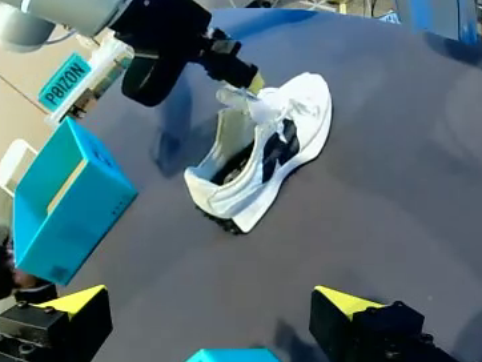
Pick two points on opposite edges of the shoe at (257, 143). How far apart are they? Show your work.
Real size ~ 13.7 cm
Endpoints: (217, 126), (303, 163)
Apparent size = sqrt((303 - 217)**2 + (163 - 126)**2) = 94 px
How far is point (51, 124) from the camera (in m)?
1.671
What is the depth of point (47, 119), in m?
1.650
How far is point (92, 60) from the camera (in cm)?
169.5
